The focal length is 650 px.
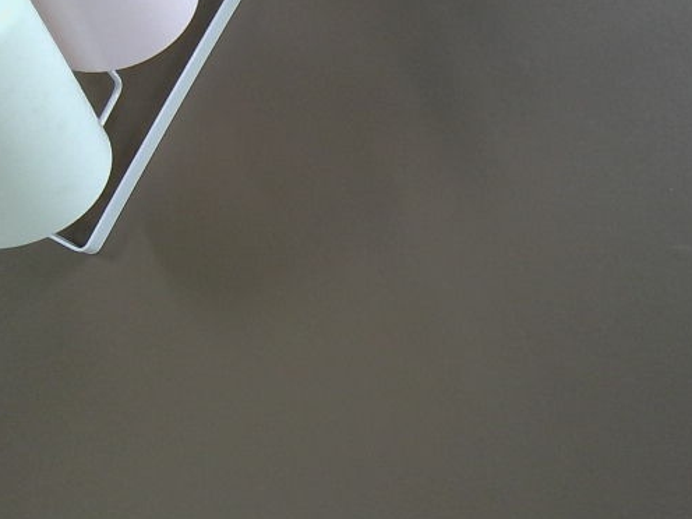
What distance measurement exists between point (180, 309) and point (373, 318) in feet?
0.38

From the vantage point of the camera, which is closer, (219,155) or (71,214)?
(71,214)

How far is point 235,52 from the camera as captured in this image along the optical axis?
40.8cm

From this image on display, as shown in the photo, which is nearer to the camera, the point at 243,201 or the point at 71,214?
the point at 71,214

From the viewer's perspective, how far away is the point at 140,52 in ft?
1.00

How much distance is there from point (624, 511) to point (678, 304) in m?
0.12

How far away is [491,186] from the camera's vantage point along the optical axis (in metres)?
0.39

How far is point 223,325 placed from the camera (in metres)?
0.39

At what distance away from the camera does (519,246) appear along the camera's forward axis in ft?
1.26

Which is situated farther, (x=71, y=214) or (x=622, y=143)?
(x=622, y=143)

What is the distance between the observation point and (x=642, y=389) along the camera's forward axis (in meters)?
0.37

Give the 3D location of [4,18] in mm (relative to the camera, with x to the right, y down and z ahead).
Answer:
(-119, -84, 228)

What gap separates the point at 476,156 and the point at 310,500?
224mm

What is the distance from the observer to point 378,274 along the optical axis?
385mm

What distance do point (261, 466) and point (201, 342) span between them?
8.0cm

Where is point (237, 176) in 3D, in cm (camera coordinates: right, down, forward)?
(-6.6, -5.1, 39.7)

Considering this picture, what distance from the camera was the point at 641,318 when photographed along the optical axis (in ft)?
1.23

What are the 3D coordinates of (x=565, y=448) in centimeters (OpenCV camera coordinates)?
(12.5, 10.7, 36.6)

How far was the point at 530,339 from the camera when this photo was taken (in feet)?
1.23

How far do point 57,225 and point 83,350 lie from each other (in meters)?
0.12

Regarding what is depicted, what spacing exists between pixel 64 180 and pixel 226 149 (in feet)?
0.43
